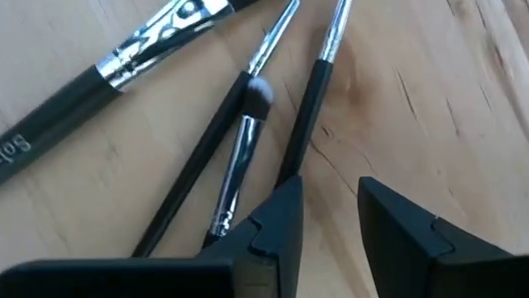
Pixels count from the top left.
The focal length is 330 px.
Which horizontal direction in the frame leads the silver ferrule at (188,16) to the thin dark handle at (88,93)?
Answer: Left
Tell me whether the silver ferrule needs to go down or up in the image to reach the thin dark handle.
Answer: Down
